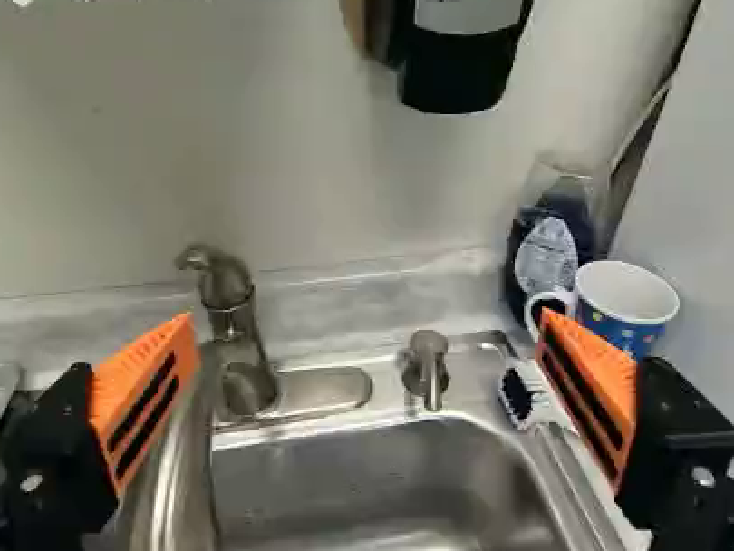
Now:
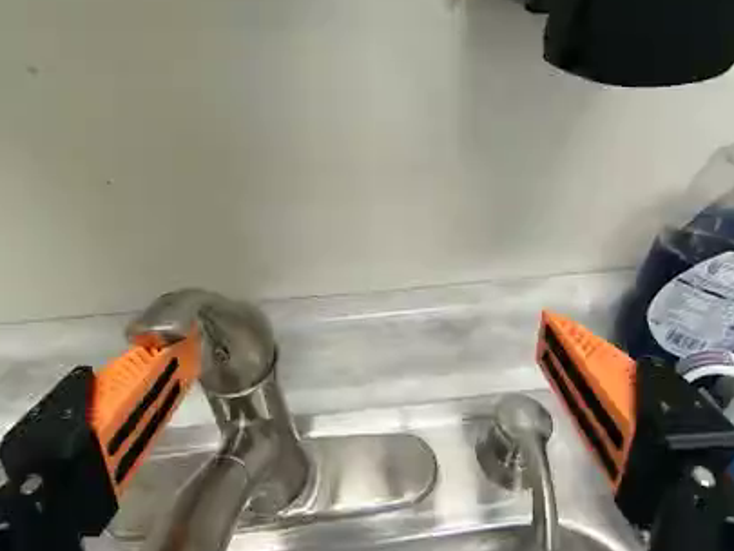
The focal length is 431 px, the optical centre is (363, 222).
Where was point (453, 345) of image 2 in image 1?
[384, 301]
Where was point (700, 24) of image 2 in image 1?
[469, 81]
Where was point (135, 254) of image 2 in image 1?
[153, 236]
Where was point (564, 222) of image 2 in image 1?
[455, 207]
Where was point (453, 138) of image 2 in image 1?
[369, 150]
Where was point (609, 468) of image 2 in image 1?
on the gripper
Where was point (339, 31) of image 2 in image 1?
[289, 85]
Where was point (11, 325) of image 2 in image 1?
[58, 294]
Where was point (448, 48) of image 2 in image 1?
[358, 93]
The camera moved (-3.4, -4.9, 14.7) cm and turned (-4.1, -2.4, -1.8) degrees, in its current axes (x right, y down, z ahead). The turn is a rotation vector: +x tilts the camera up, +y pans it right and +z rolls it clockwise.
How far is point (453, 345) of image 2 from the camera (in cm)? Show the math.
In image 1: (384, 301)
Lens distortion: small
With the camera's turn undone = (384, 301) rotated by (4.1, 2.4, 1.8) degrees = (400, 271)
Shift in y = 271 - 345 = -74 px
Pixels from centre = 271 - 222 = 49 px
Depth = (focal length · move down - pixels from centre · move ahead) / shift = (431 · (-4.9) - 49 · 14.7) / (-74) = (-2111.9 - 720.3) / (-74) = -2832.2 / (-74) = 38.3 cm
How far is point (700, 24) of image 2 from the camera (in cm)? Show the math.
In image 1: (469, 81)
Lens distortion: small
With the camera's turn undone = (469, 81) rotated by (4.1, 2.4, 1.8) degrees = (497, 48)
Shift in x = 497 - 700 = -203 px
Pixels from centre = 497 - 363 = 134 px
Depth = (focal length · move right - pixels from centre · move ahead) / shift = (431 · (-3.4) - 134 · 14.7) / (-203) = (-1465.4 - 1969.8) / (-203) = -3435.2 / (-203) = 16.9 cm
